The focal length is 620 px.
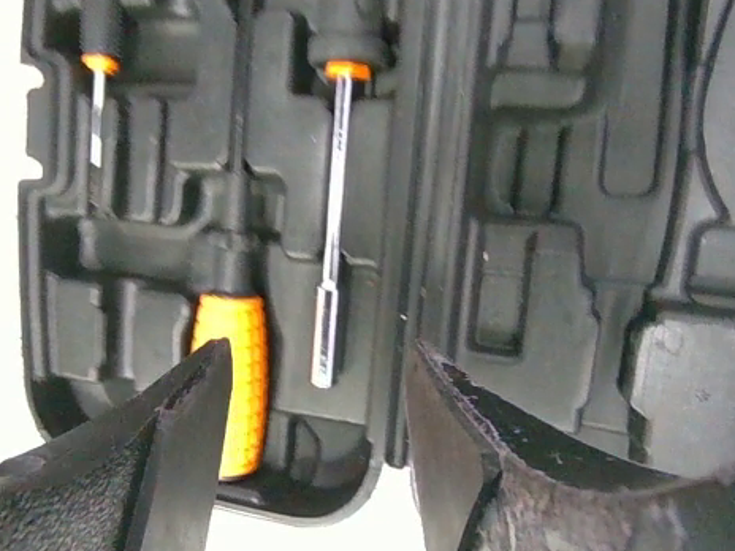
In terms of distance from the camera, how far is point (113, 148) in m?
0.216

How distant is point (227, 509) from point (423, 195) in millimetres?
124

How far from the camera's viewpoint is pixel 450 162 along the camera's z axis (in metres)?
0.180

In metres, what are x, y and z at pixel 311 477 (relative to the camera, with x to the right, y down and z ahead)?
(-0.020, 0.073, 0.222)

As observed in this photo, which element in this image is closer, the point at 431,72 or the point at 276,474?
the point at 431,72

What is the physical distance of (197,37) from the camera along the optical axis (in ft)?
0.714

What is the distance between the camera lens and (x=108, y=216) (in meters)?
0.222

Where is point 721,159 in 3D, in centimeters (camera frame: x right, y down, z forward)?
(9.9, -3.3, 18.2)

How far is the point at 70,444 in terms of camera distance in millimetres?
82

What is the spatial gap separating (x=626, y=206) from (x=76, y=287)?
191 mm

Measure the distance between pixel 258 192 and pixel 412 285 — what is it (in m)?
0.062

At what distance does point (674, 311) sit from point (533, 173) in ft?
0.187

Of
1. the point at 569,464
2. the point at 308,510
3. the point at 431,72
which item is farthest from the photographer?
the point at 308,510

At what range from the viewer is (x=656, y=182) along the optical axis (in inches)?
7.36

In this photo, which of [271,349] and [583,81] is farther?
[271,349]

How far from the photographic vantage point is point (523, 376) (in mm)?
185

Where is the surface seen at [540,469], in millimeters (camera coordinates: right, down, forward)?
(20, 23, 75)

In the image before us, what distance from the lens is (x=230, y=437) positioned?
0.673 ft

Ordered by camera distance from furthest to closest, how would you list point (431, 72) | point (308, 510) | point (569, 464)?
point (308, 510)
point (431, 72)
point (569, 464)

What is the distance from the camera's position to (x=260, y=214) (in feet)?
0.685

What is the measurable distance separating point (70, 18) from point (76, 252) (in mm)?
87

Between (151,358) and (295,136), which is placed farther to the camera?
(151,358)
